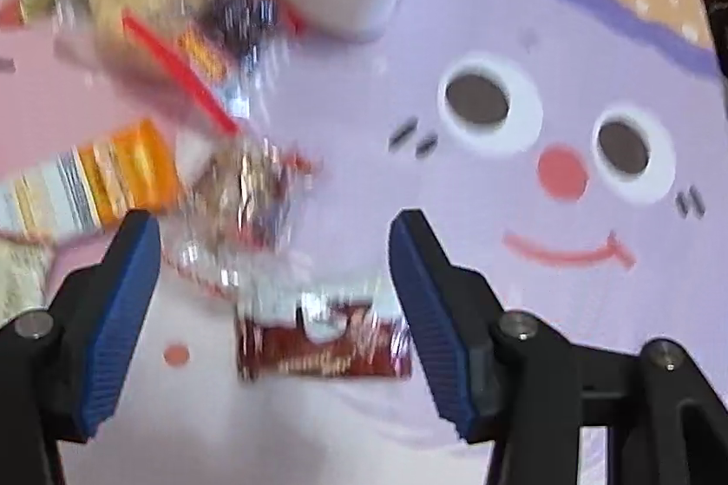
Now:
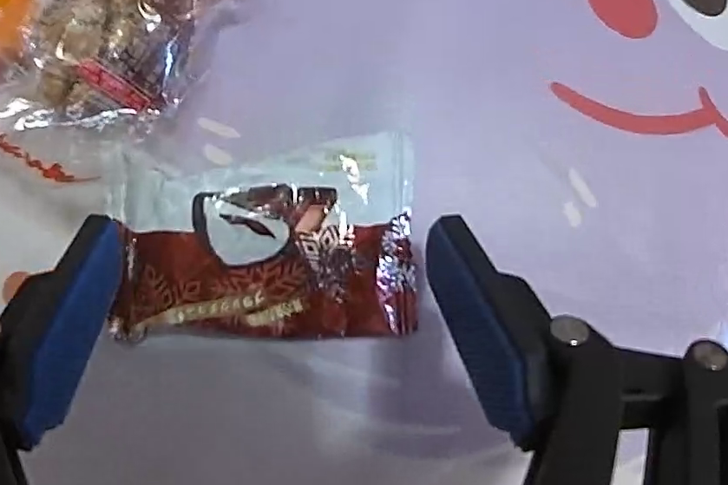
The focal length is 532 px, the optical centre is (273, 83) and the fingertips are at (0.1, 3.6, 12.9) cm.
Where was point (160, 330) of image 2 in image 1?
[273, 376]
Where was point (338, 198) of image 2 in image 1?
[373, 304]
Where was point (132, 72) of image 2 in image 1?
[258, 230]
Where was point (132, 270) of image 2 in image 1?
[258, 344]
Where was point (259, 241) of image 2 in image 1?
[330, 329]
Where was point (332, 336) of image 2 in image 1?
[366, 378]
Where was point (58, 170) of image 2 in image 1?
[216, 289]
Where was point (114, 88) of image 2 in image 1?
[247, 239]
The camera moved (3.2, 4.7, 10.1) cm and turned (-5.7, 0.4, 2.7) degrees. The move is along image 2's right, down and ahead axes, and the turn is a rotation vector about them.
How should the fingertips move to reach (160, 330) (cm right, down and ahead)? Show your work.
In image 1: (273, 376)
Lens distortion: too large to triangulate
Estimated depth ≈ 11.7 cm
Right of the camera ≈ -2.7 cm
Down from the camera ≈ 6.0 cm
Offset = (right, down, depth) - fingertips = (-2.7, 6.0, 11.7) - (0.1, 3.6, 12.9) = (-2.8, 2.4, -1.2) cm
If I closed now, would that point be between the fingertips? no
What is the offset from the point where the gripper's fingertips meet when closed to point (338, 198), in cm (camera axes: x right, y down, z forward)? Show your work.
In image 1: (373, 304)
Lens distortion: too large to triangulate
Estimated depth ≈ 12.7 cm
Right of the camera = (x - centre x) * depth / focal length = (338 - 273) * 12.7 / 532 = 1.6 cm
Down from the camera = (y - centre y) * depth / focal length = (198 - 83) * 12.7 / 532 = 2.7 cm
Offset = (right, down, depth) - fingertips = (1.6, 2.7, 12.7) - (0.1, 3.6, 12.9) = (1.5, -0.9, -0.2) cm
If I closed now, would that point be between the fingertips? yes
